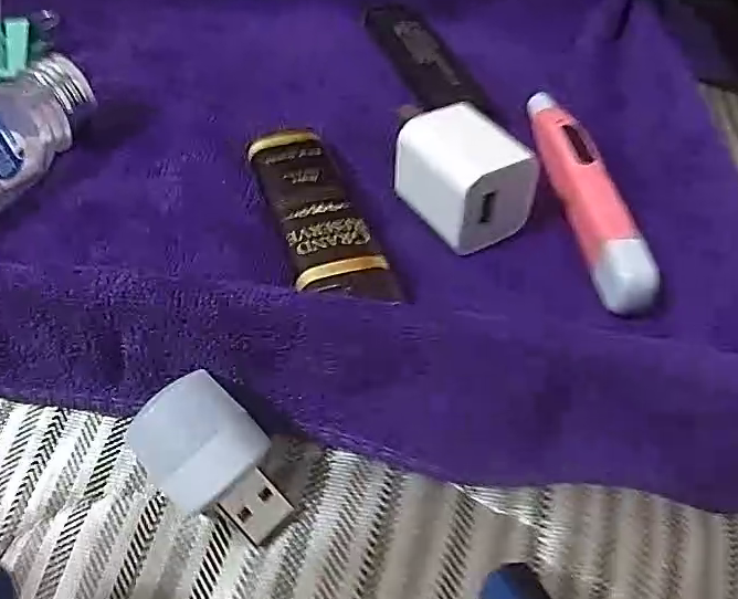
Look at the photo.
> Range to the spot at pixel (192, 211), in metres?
Roughly 0.189 m
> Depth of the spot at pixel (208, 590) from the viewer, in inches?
Roughly 4.8 in
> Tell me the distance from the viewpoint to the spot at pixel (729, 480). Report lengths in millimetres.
Roughly 131 mm
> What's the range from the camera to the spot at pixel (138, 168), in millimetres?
Roughly 203 mm
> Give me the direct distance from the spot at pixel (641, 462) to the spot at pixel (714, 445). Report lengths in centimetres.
Roughly 1.6 cm
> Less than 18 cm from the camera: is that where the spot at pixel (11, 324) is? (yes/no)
Yes
